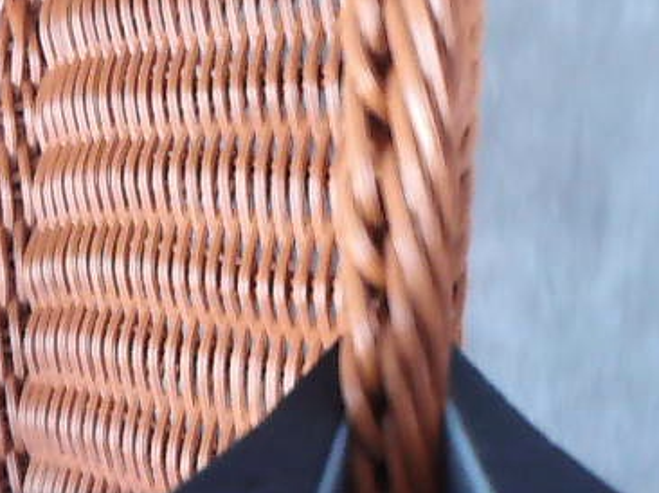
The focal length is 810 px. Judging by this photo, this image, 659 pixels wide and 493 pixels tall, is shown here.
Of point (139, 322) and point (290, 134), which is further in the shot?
point (139, 322)

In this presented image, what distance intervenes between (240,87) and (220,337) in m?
0.065

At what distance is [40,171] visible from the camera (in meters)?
0.259

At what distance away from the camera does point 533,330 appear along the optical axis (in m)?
0.262

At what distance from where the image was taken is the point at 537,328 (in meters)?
0.261

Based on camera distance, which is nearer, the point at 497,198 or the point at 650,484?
the point at 650,484

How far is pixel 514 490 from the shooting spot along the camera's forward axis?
0.082m

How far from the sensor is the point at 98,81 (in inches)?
9.56

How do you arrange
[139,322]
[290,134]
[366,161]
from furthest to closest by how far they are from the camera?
1. [139,322]
2. [290,134]
3. [366,161]

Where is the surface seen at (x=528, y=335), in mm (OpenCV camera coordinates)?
(65, 29, 263)

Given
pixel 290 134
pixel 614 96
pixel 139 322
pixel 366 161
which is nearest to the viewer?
pixel 366 161

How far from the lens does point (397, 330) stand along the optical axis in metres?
0.100

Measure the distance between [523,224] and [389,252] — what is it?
176 millimetres

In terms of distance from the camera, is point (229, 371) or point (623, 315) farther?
point (623, 315)

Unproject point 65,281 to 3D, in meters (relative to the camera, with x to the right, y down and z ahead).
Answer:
(-0.078, 0.010, 0.251)

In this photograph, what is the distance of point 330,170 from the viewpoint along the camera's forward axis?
195 millimetres

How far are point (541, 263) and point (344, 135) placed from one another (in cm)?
17.5

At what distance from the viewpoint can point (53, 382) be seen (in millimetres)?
254

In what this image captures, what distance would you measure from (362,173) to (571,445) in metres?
0.182

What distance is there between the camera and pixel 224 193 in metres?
0.213

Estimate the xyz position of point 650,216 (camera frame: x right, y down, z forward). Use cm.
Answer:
(10.1, -0.9, 24.8)

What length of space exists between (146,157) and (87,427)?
7.9 cm
